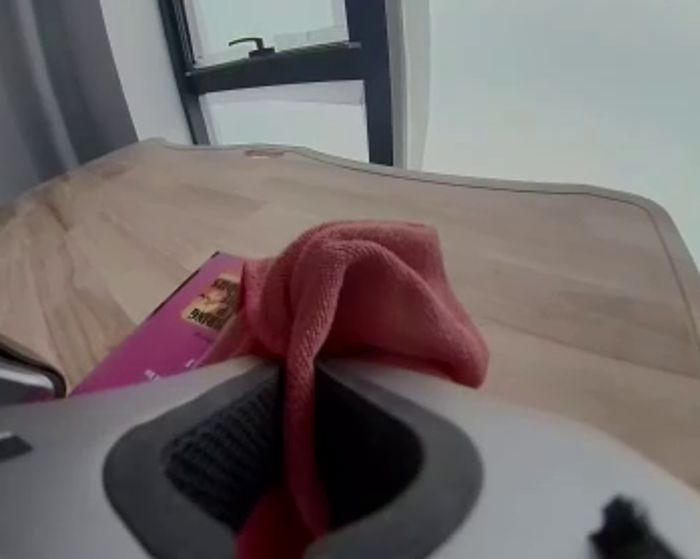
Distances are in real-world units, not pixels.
straight-line distance pixel (374, 35) to pixel (568, 291):
0.692 m.
estimated depth of pixel (404, 99):
0.719 m.
far object pixel (374, 35) vs pixel (111, 79):
Pixel (111, 79).
pixel (111, 79) ↔ pixel (364, 53) distance:
1.054 m.
